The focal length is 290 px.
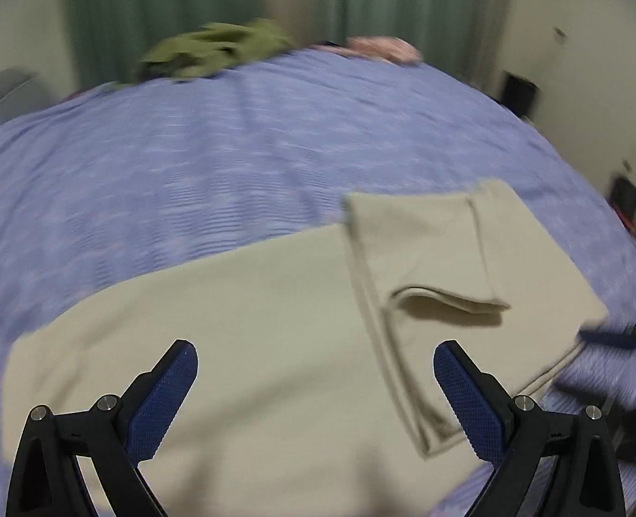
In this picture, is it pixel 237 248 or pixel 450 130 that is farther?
pixel 450 130

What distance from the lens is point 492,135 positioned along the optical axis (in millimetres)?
540

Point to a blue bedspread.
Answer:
(179,154)

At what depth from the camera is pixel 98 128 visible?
0.517m

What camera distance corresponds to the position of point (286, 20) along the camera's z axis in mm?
1374

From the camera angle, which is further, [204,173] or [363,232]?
[204,173]

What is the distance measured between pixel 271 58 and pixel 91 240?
0.887m

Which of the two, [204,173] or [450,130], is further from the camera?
[450,130]

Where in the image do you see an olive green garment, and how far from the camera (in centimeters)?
(216, 51), 73.3 centimeters

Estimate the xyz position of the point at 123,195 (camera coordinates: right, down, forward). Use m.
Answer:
(-0.271, -0.088, 0.328)

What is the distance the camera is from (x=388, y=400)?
0.190 m

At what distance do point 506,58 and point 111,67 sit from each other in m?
3.130

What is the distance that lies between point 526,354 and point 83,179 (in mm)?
664

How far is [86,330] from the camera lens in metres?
0.192

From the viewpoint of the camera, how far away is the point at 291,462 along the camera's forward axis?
0.159m

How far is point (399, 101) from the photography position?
0.583m

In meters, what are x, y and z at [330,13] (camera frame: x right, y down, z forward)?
(0.084, -1.614, 1.384)

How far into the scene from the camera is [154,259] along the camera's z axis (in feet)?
0.888

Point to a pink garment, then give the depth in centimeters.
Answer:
[384,48], 95.4 centimeters

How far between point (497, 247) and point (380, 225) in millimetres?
154
